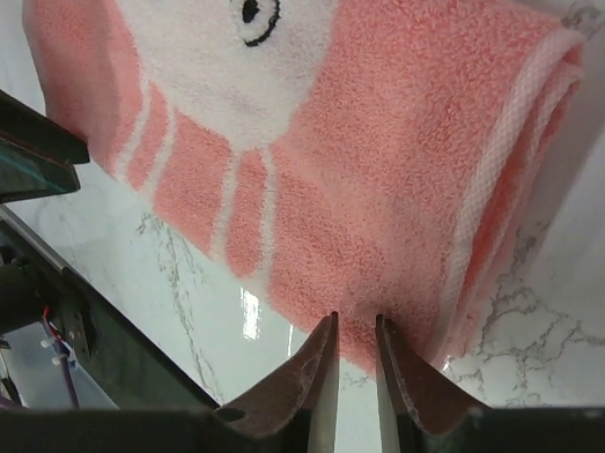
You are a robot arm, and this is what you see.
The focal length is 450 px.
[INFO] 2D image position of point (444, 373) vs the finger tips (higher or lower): lower
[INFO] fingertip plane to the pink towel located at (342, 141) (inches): 1.2
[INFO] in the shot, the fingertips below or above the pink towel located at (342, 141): below
